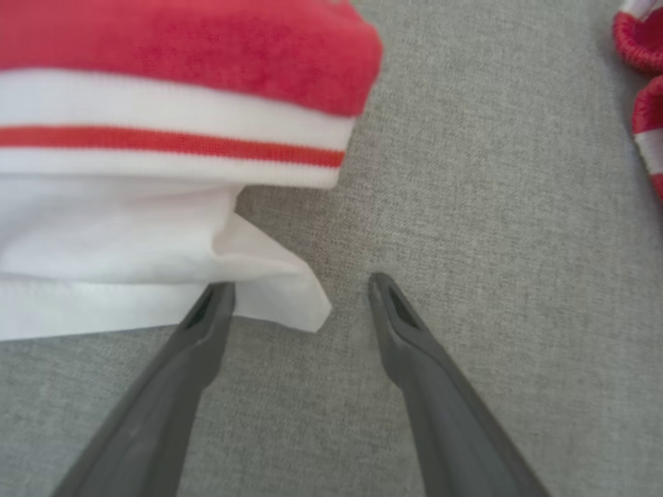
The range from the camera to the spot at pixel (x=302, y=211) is 10.2 centimetres.
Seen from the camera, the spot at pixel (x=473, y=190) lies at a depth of 11.1 centimetres.
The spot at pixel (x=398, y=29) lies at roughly 12.2 centimetres from the camera.
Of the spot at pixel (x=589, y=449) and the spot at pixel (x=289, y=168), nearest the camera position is the spot at pixel (x=289, y=168).
